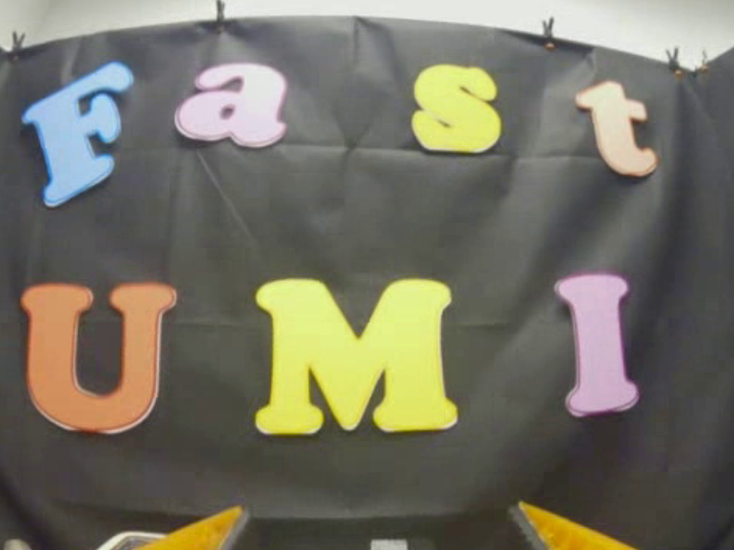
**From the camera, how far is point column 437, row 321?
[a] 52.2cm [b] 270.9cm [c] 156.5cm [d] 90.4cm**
d

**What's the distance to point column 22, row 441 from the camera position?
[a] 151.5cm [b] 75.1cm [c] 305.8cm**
b

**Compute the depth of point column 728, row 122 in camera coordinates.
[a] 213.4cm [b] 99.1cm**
b

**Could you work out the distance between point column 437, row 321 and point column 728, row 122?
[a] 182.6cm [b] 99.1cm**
b

